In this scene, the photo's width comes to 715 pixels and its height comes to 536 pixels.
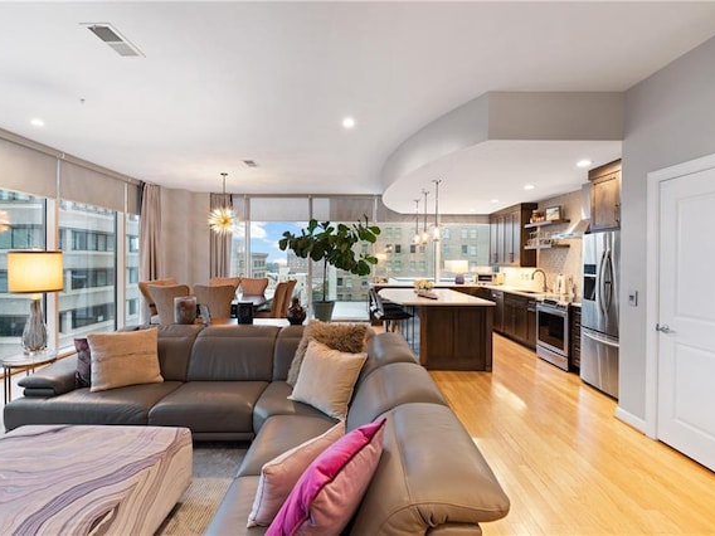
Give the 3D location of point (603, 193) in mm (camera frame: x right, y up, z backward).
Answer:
(2698, 820, -4090)

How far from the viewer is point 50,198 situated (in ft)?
16.1

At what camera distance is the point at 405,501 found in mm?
1021

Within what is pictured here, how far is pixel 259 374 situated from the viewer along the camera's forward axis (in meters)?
3.04

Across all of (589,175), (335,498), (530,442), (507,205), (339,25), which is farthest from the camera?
(507,205)

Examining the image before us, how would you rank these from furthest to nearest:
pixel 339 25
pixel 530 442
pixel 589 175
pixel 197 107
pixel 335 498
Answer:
pixel 589 175 > pixel 197 107 > pixel 530 442 > pixel 339 25 > pixel 335 498

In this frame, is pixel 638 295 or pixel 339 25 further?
pixel 638 295

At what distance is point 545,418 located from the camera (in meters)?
3.39

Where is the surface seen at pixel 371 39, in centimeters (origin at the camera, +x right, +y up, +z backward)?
(10, 154, -247)

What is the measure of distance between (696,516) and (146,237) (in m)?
7.88

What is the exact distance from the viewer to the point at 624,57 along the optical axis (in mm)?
2776

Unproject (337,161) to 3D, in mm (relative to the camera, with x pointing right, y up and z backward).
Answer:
(-298, 1604, -5514)

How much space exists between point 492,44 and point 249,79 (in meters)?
1.88

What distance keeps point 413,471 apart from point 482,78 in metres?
2.99

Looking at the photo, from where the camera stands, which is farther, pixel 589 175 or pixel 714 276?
pixel 589 175

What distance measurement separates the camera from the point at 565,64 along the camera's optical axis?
2.84m

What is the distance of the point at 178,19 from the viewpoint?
225 centimetres

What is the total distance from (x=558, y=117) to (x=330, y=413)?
3.15 meters

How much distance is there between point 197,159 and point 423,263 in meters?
5.26

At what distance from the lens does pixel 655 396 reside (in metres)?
3.02

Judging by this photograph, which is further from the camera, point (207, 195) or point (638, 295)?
point (207, 195)

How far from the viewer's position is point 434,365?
15.9 ft

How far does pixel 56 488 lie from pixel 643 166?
176 inches
